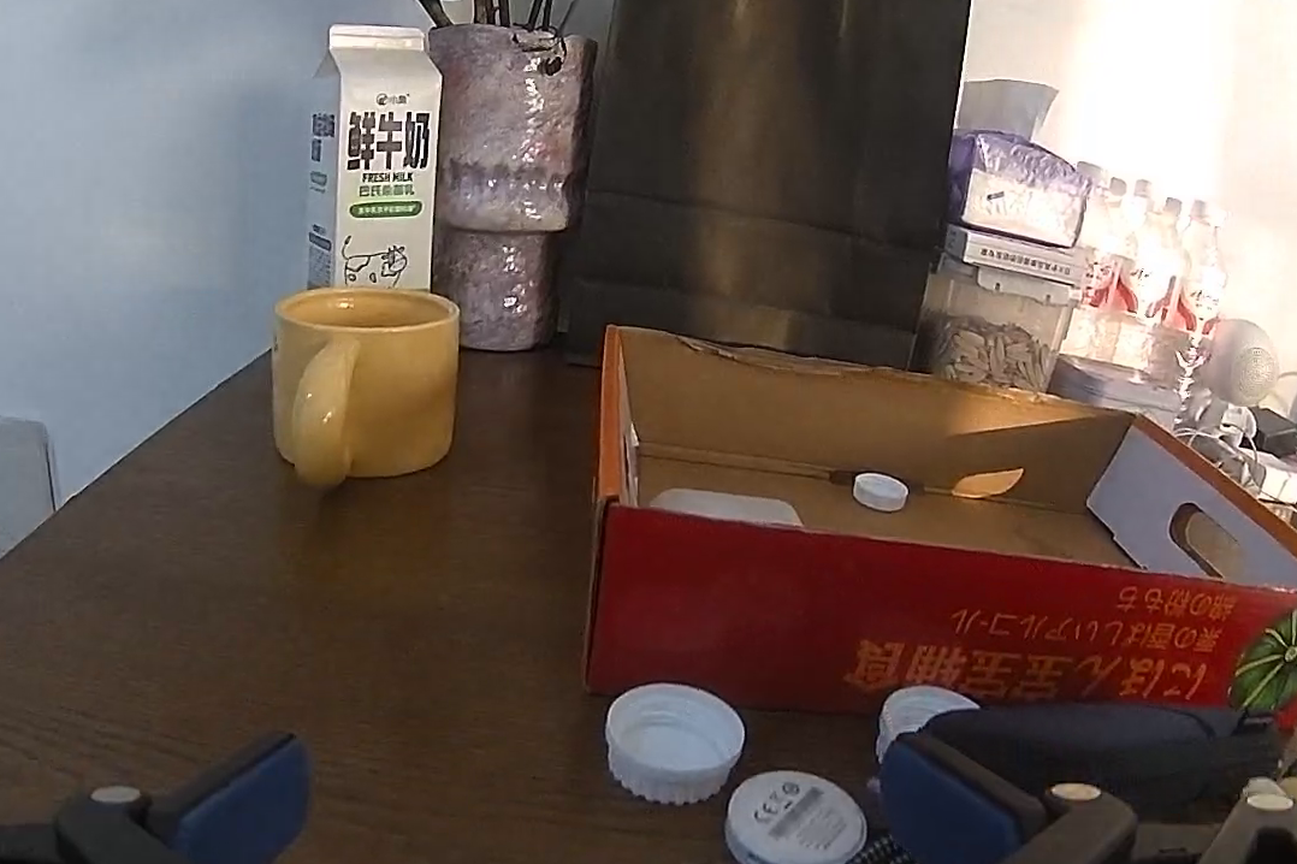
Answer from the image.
Prompt: Given the small white cap at (874, 490) and the yellow mug at (365, 359), return the one farther from the camera.
Response: the small white cap

Prompt: I'd like the distance from the camera to the white lid at (786, 827).
Response: 23.5 cm

Prompt: Report the depth value at the red cardboard box at (1207, 587).
Response: 27.0 cm

Prompt: open gripper how much for the yellow mug at (365, 359)?
Response: 9.1 cm

